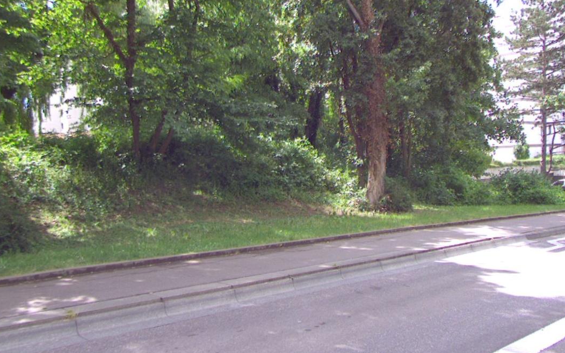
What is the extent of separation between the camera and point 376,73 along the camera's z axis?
16707mm

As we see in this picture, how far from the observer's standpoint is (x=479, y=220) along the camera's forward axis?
590 inches

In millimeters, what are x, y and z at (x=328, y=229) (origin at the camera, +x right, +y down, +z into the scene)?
(921, 1047, 11065)

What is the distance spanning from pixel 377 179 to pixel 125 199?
8.10m

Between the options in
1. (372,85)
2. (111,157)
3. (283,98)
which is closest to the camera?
(111,157)

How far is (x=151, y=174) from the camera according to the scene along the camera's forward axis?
50.4 feet

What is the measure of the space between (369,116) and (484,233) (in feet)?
19.8

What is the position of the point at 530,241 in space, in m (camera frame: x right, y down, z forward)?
(5.20, 1.31, 11.78)

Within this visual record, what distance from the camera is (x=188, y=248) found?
858 centimetres

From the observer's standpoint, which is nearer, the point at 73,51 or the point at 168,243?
the point at 168,243

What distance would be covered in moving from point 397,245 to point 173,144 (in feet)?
33.6

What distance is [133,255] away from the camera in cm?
784

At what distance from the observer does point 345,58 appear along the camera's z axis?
1812cm

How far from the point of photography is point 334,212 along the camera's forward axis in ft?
50.2

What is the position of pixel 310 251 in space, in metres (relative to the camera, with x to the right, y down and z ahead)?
(0.47, 1.22, 9.12)

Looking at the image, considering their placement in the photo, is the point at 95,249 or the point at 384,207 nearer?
the point at 95,249

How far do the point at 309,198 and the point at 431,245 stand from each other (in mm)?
7565

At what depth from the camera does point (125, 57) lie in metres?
15.1

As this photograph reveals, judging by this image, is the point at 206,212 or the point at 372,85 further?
the point at 372,85

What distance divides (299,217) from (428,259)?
18.9ft

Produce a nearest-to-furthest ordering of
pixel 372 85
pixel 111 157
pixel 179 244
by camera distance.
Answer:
pixel 179 244 < pixel 111 157 < pixel 372 85

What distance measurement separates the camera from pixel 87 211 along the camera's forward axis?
40.1ft

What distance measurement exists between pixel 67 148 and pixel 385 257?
1068cm
